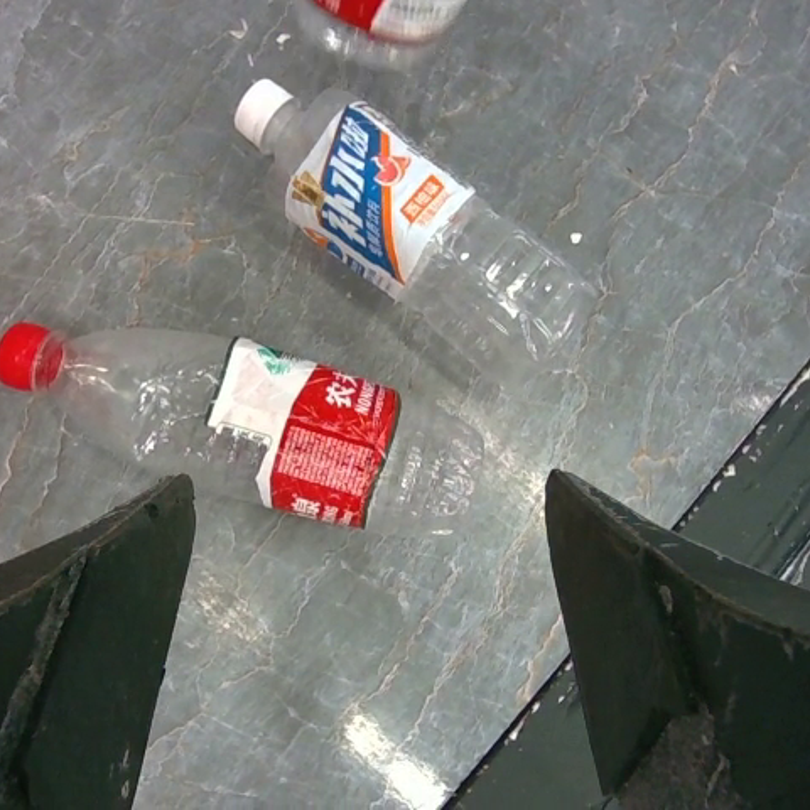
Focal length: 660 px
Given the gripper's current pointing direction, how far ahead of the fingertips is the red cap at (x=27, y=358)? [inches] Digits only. 5.1
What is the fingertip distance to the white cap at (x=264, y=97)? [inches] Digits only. 9.8
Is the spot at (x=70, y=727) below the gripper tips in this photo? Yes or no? yes
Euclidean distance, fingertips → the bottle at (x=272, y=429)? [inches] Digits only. 6.0
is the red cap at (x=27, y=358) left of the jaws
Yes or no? yes
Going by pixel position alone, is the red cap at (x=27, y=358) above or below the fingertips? above
